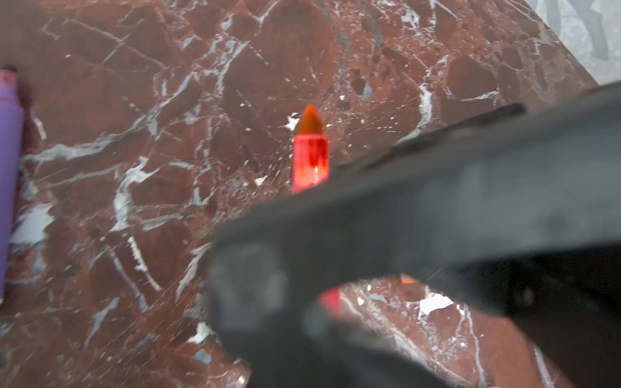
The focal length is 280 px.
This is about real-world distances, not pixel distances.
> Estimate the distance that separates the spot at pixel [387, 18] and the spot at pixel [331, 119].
13.7 centimeters
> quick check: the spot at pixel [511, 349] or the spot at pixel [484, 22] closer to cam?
the spot at pixel [511, 349]
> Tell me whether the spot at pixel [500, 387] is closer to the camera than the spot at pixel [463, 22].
yep
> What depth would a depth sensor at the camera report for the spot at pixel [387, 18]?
27.5 centimeters
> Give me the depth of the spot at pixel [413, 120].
24.5 centimeters
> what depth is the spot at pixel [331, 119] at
21.8 centimeters
